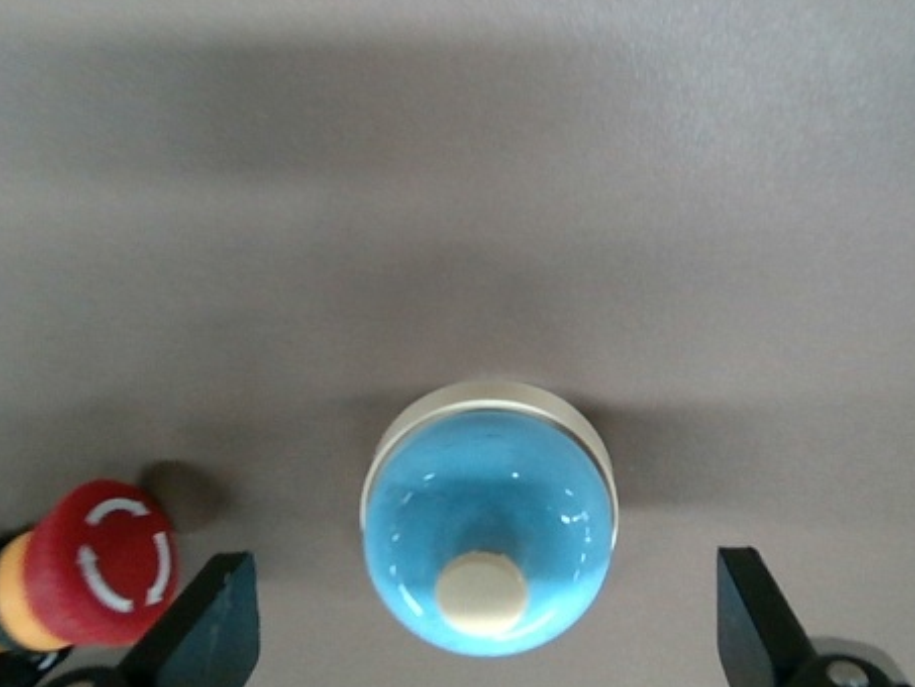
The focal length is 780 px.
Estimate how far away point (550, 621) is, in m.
0.170
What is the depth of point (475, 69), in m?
0.176
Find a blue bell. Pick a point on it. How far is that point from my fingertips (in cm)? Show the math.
Where the fingertips would meet: pixel (486, 564), depth ≈ 16.4 cm
Blue bell: pixel (487, 516), depth ≈ 16.1 cm
Forward = object depth − fingertip depth = 16.1 − 16.4 = -0.3 cm
Right of the fingertips ≈ 0.0 cm
Down from the fingertips ≈ -1.1 cm
Total distance = √(forward² + right² + down²) = √((-0.3)² + 0.0² + (-1.1)²) = 1.1 cm
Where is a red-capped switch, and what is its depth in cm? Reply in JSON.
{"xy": [87, 572], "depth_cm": 17.3}
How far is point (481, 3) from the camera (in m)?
0.173
